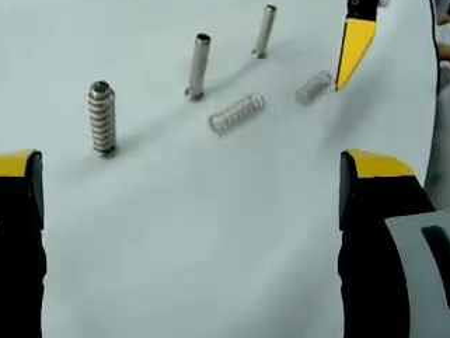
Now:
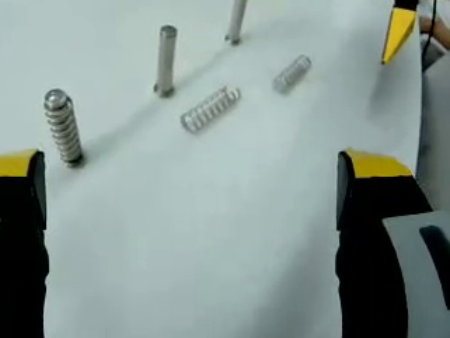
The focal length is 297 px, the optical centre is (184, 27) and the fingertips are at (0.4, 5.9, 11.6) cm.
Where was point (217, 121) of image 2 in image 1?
[242, 126]
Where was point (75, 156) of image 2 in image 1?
[108, 146]
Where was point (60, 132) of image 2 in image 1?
[100, 121]
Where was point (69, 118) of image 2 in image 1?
[109, 108]
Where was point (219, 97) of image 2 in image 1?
[245, 103]
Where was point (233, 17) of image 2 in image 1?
[260, 32]
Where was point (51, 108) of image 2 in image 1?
[95, 97]
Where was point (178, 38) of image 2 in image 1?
[211, 46]
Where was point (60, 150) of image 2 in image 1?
[96, 139]
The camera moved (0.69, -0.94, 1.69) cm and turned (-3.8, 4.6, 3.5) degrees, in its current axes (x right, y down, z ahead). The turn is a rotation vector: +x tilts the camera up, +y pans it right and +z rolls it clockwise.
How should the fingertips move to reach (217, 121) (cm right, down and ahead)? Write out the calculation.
Same point in image 1: (242, 126)
Lens distortion: small
Corrected for the turn = (242, 126) rotated by (3.8, -4.6, -3.5) degrees = (222, 101)
Shift in y = 101 - 121 = -20 px
Pixels from centre = 101 - 27 = 74 px
Depth = (focal length × move down - pixels from centre × move ahead) / shift = (297 × (-0.94) - 74 × 1.69) / (-20) = (-279.18 - 125.06) / (-20) = -404.24 / (-20) = 20.2 cm
Right of the camera ≈ 2.3 cm
Down from the camera ≈ 6.6 cm
From the fingertips = (right, down, depth) - fingertips = (2.3, 6.6, 20.2) - (0.4, 5.9, 11.6) = (1.9, 0.7, 8.6) cm
Between the fingers? no
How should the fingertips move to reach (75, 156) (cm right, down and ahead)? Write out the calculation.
Same point in image 1: (108, 146)
Lens distortion: too large to triangulate
Depth ≈ 15.9 cm
Right of the camera ≈ -6.6 cm
Down from the camera ≈ 7.8 cm
From the fingertips = (right, down, depth) - fingertips = (-6.6, 7.8, 15.9) - (0.4, 5.9, 11.6) = (-7.0, 1.9, 4.3) cm
Between the fingers? no
